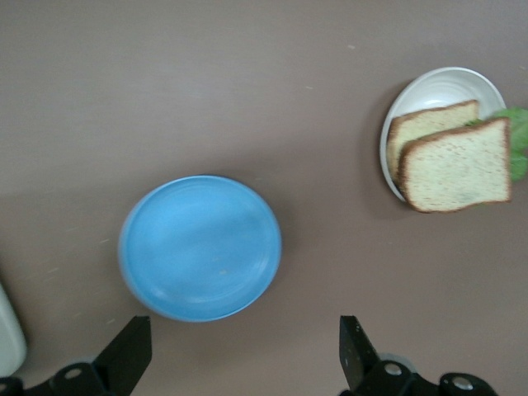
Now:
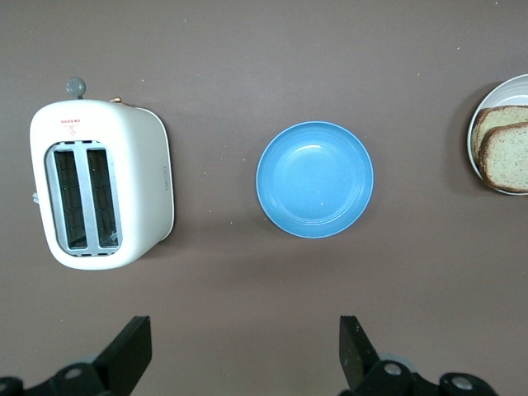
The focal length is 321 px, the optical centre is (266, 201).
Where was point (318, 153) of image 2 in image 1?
[203, 211]
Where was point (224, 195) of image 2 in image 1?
[90, 290]
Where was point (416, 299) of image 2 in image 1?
hidden
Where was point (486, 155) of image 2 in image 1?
[405, 178]
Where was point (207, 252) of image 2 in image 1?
hidden
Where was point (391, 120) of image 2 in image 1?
[287, 151]
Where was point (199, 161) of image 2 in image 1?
[39, 256]
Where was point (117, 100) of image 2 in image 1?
out of view
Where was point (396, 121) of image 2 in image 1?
[294, 151]
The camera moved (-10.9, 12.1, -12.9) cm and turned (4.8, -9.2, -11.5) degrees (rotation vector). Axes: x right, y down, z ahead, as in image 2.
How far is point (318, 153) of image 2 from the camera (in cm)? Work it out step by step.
Same point in image 1: (203, 211)
Lens distortion: small
With the camera's turn undone = (203, 211) rotated by (-4.8, 9.2, 11.5) degrees = (251, 230)
Parallax in y = 230 - 153 = 77 px
Pixels from centre = 230 - 201 = 29 px
Depth = (focal length * move down - pixels from centre * move ahead) / parallax = (321 * 12.1 - 29 * (-12.9)) / 77 = (3884.1 - (-374.1)) / 77 = 4258.2 / 77 = 55.3 cm
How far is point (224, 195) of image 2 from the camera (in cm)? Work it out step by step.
Same point in image 1: (90, 290)
Lens distortion: small
With the camera's turn undone = (90, 290) rotated by (-4.8, 9.2, 11.5) degrees = (133, 281)
Parallax in x = 133 - 224 = -91 px
Pixels from centre = 133 - 266 = -133 px
Depth = (focal length * move right - pixels from centre * move ahead) / parallax = (321 * (-10.9) - (-133) * (-12.9)) / (-91) = (-3498.9 - 1715.7) / (-91) = -5214.6 / (-91) = 57.3 cm
